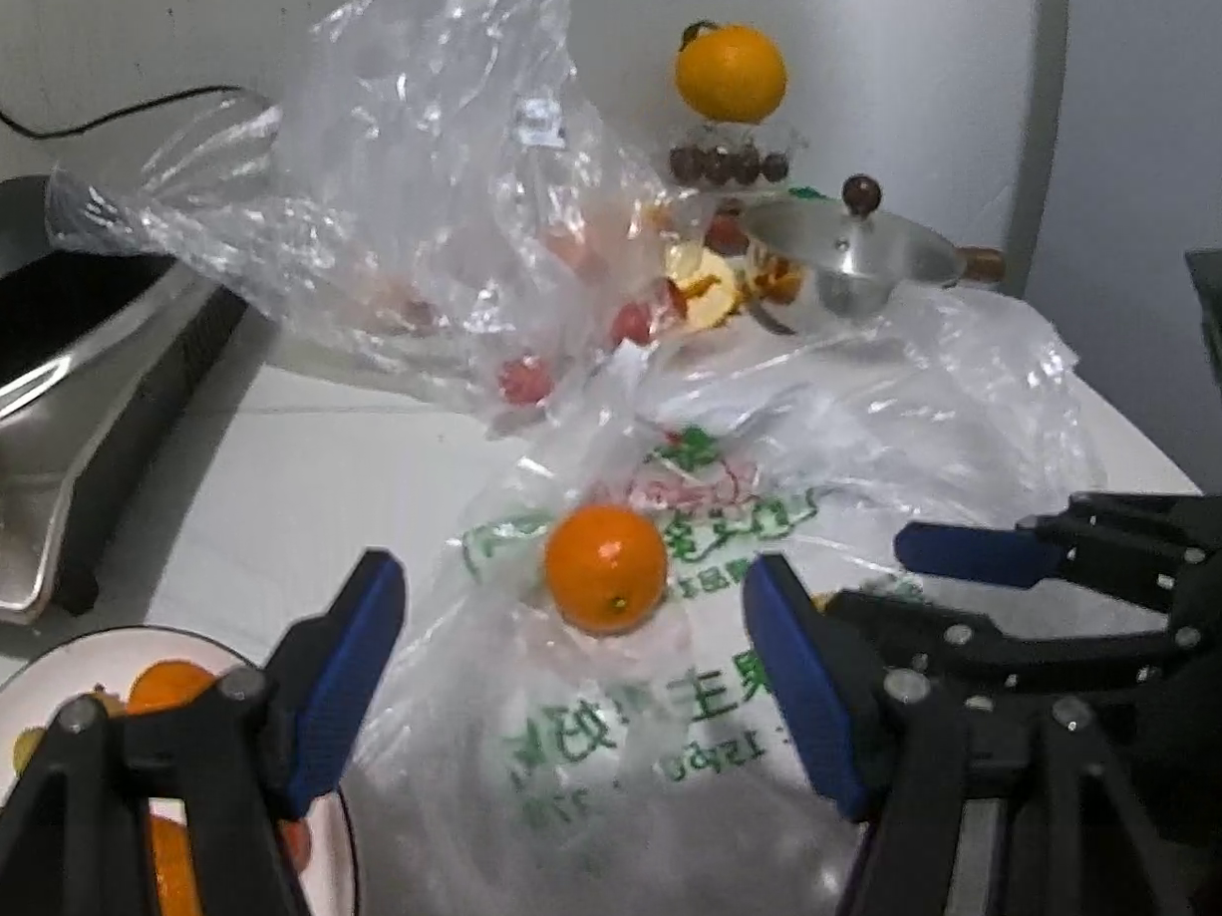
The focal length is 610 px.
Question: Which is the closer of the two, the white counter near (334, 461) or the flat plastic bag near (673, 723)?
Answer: flat plastic bag

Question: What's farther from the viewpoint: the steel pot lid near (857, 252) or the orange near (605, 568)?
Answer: steel pot lid

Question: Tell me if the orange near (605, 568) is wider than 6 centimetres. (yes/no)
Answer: no

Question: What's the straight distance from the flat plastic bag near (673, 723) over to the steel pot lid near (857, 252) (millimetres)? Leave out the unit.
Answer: 332

